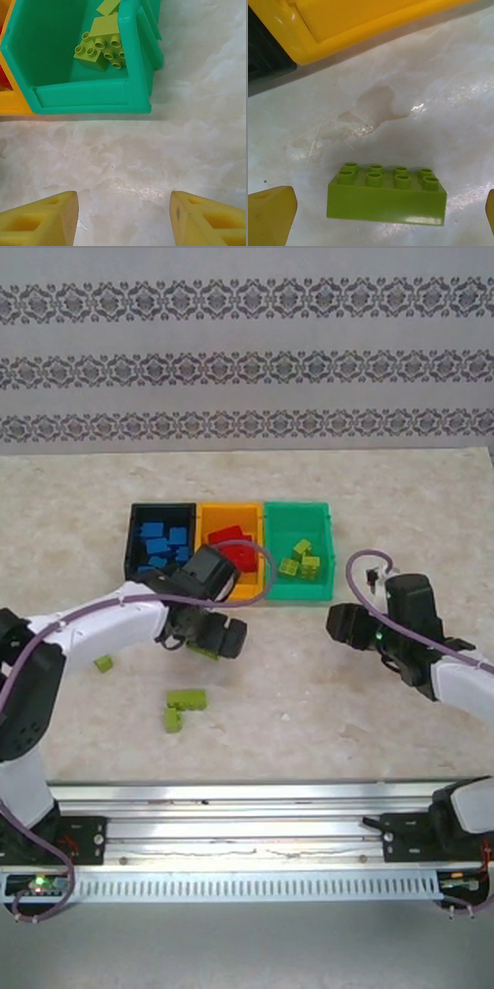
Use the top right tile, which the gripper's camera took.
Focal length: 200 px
How far is the black bin at x=252, y=56 from the end of the gripper fingers? Reply in plain English.
The distance separating the black bin at x=252, y=56 from the fingertips is 92 mm.
Find the left/right offset of the yellow-green brick at x=385, y=197 relative to the tips of the gripper. Reply in plain English.
The lateral move that lines the hand up with the yellow-green brick at x=385, y=197 is 3 mm to the left.
Am I, at my fingertips, closer than 40 mm to the orange bin at x=357, y=20? Yes or no?
No.
How far does the arm still need to advance before the fingertips are even with the yellow-green brick at x=385, y=197? Reply in plain English.
Measured along the approach axis, the fingertips are short of the yellow-green brick at x=385, y=197 by 9 mm.
